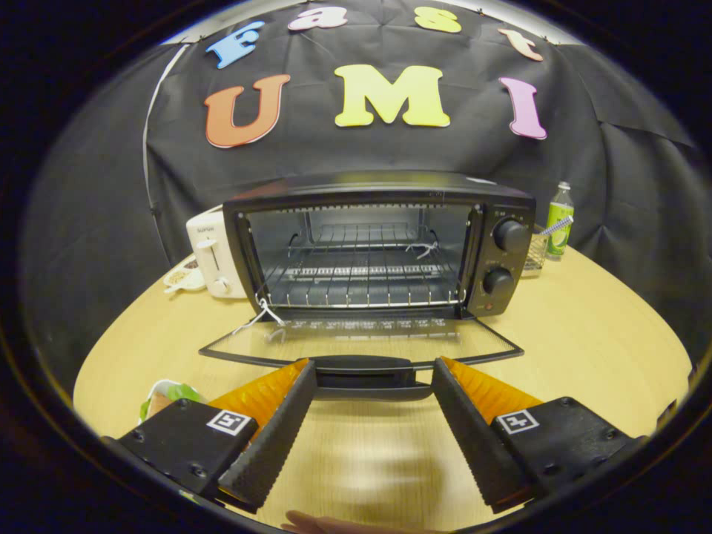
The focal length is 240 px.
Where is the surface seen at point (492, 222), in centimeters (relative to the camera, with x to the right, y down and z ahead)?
(13.5, -5.2, 21.2)

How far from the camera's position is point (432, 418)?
16.8 centimetres

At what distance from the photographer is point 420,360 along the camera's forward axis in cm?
24.2

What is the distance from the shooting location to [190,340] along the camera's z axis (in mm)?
280

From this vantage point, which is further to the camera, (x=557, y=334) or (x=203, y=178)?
(x=203, y=178)

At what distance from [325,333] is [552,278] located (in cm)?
45.1

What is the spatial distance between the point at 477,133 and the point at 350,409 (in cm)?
81.6

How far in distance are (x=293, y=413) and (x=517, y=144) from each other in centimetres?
89.5

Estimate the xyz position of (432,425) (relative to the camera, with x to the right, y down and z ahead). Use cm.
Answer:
(6.3, 15.9, 16.1)

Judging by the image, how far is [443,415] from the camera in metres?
0.169

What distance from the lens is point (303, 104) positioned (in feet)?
1.889

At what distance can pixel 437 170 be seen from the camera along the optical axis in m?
0.627

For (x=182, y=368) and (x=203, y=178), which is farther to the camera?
(x=203, y=178)

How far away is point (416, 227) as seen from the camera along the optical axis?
1.544 ft

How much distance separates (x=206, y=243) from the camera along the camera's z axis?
31.8 cm

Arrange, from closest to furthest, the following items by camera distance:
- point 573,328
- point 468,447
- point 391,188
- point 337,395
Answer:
1. point 468,447
2. point 337,395
3. point 391,188
4. point 573,328

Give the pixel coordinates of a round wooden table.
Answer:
(586, 334)

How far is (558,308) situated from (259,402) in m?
0.425
